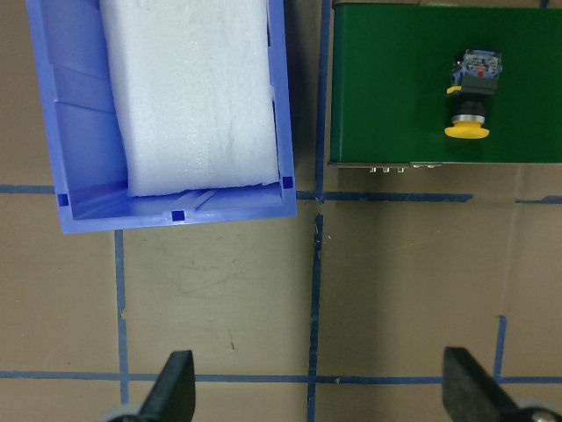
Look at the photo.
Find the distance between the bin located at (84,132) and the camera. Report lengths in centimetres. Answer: 38.0 cm
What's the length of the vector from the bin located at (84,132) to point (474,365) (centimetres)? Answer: 37.4 cm
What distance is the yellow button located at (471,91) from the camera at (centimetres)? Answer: 38.4 cm
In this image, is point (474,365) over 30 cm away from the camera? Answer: no
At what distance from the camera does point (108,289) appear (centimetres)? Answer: 50.7 cm
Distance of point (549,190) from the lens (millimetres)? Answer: 495 mm
